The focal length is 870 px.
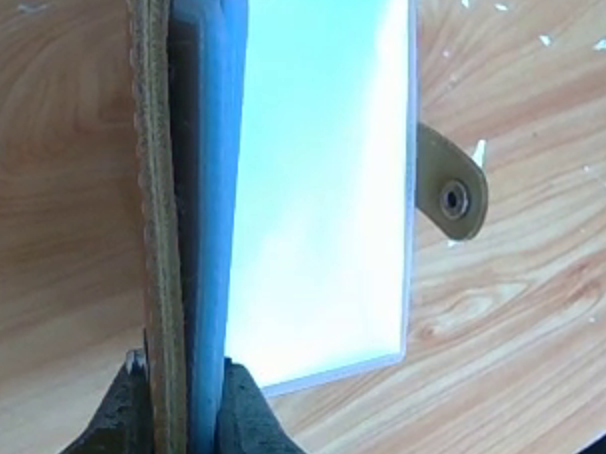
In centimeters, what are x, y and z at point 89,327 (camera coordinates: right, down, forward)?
(-5.4, 2.5, 21.1)

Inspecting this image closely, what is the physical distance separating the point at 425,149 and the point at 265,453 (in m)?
0.128

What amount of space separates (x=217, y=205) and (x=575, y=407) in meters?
0.252

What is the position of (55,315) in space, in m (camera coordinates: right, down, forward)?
(-0.061, 0.022, 0.205)

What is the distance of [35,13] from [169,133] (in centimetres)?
11.7

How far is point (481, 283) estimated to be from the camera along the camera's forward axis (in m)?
0.282

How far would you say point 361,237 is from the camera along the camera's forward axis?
0.192m

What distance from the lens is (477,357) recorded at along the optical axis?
0.286 metres

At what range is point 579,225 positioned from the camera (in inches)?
11.95

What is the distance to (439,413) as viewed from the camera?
0.280m

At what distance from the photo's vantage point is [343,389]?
0.257 m

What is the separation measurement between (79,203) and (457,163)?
0.300ft

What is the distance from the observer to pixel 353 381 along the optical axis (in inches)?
10.19

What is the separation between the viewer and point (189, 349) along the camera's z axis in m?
0.097

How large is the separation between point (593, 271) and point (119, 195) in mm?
177

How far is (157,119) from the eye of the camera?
0.094m

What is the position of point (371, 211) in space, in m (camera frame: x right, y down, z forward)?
(0.014, -0.003, 0.192)
